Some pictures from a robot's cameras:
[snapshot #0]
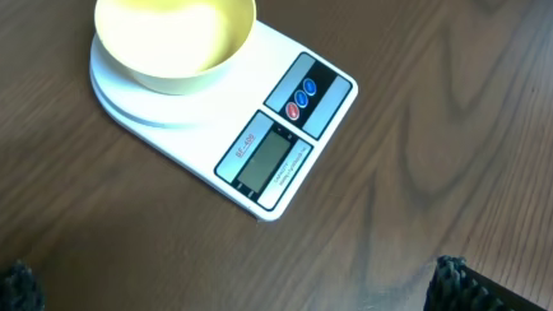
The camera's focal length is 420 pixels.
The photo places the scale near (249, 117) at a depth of 0.34 m.
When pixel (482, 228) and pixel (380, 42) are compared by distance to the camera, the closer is pixel (482, 228).
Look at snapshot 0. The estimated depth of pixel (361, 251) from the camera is 0.33 m.
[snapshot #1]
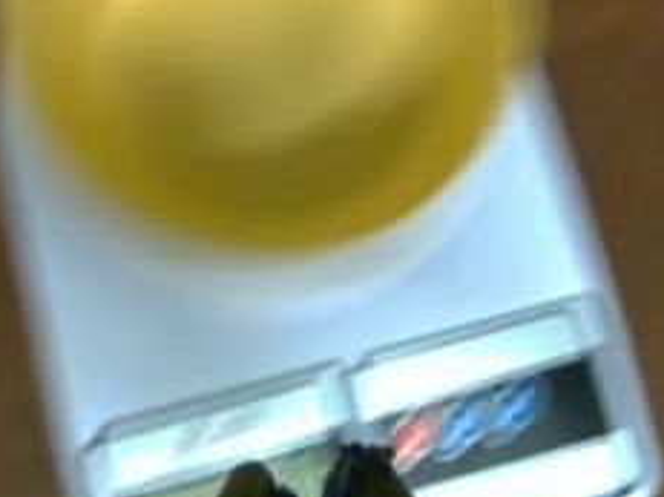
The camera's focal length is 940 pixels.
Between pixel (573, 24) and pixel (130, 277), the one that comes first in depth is pixel (130, 277).
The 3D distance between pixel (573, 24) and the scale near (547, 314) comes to 0.10 m.
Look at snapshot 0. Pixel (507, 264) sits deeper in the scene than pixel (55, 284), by 0.05 m.
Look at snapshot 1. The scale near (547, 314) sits 0.26 m from the camera.
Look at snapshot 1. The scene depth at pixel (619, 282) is 0.29 m.
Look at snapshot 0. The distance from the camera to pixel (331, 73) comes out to 0.37 m.
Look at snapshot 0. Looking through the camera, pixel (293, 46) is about 0.37 m away.
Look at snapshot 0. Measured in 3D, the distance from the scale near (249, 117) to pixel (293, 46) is 0.08 m.
